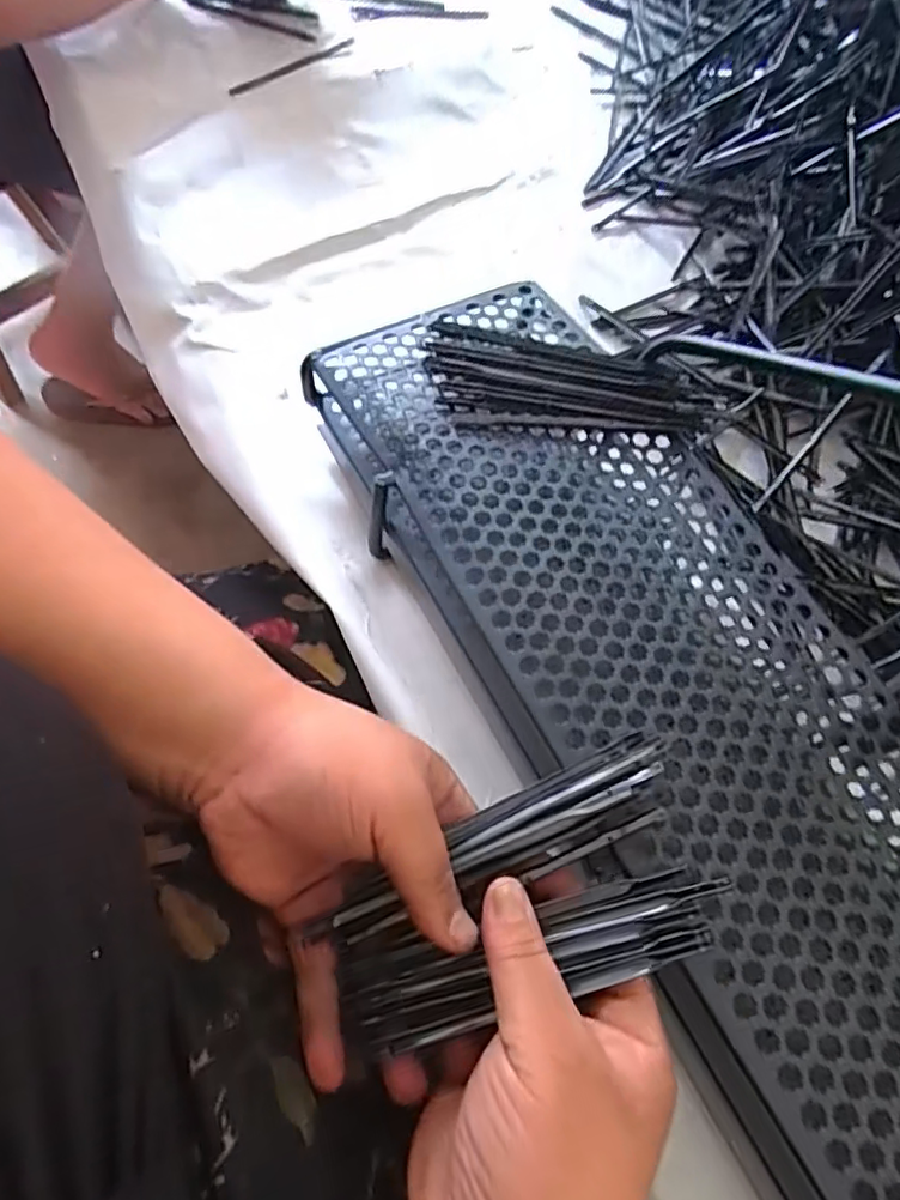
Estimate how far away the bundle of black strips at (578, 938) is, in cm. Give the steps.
Edges: (338, 982), (728, 886)
Real size ≈ 14.6 cm
Apparent size = √((728 − 338)² + (982 − 886)²) = 402 px
Focal length ≈ 680 px
Distance from the camera = focal length × real size ÷ apparent size = 680 × 14.6 ÷ 402 = 24.7 cm
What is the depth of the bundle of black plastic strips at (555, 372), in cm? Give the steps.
Edges: (423, 363), (721, 419)
Real size ≈ 15.6 cm
Apparent size = √((721 − 423)² + (419 − 363)²) = 303 px
Distance from the camera = focal length × real size ÷ apparent size = 680 × 15.6 ÷ 303 = 35.0 cm
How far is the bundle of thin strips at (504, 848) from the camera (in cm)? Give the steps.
Edges: (306, 936), (663, 751)
Real size ≈ 15.4 cm
Apparent size = √((663 − 306)² + (936 − 751)²) = 402 px
Distance from the camera = focal length × real size ÷ apparent size = 680 × 15.4 ÷ 402 = 26.0 cm
